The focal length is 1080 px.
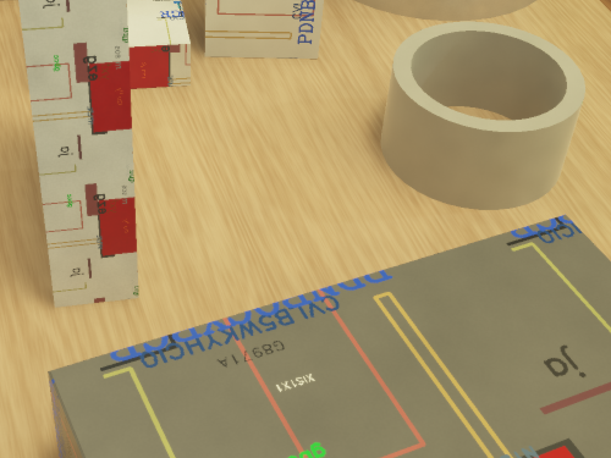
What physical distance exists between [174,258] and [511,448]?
0.632 feet

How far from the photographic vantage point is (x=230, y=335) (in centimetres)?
38.7

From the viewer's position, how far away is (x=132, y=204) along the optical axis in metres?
0.433

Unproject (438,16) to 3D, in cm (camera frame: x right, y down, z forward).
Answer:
(7.9, -12.8, 65.6)

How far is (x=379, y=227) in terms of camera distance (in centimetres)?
51.8

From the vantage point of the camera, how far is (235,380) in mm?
372

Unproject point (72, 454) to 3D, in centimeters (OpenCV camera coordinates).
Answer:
(-7.9, 7.7, 36.5)

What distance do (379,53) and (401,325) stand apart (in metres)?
0.268

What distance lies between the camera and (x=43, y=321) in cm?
45.7

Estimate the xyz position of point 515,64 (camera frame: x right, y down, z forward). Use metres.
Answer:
(0.109, -0.086, 0.569)

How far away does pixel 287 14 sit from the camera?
0.596 metres

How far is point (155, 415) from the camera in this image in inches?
14.09

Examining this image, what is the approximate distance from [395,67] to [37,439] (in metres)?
0.248

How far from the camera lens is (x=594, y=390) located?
382mm

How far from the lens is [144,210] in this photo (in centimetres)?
51.4

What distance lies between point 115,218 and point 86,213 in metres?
0.012
